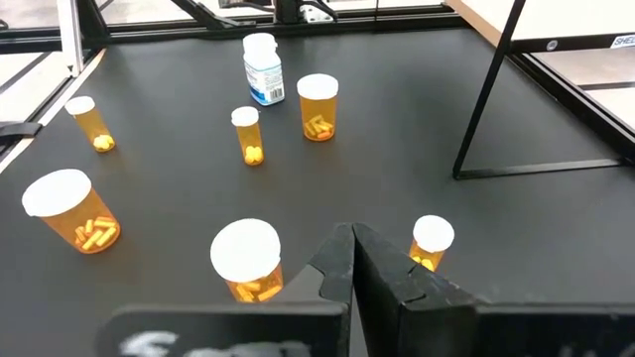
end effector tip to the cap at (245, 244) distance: 12.6 centimetres
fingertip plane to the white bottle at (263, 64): 33.8 centimetres
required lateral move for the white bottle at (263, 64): left
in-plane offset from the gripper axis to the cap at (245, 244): 6.1 centimetres left and 6.2 centimetres down
